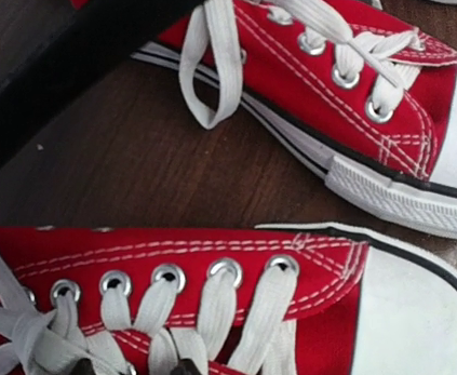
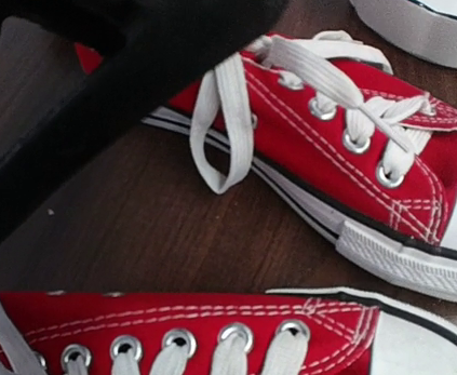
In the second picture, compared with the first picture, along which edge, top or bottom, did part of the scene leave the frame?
Bottom

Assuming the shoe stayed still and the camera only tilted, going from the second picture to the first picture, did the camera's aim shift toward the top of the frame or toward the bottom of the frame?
Toward the bottom of the frame

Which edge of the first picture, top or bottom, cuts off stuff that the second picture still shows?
Top

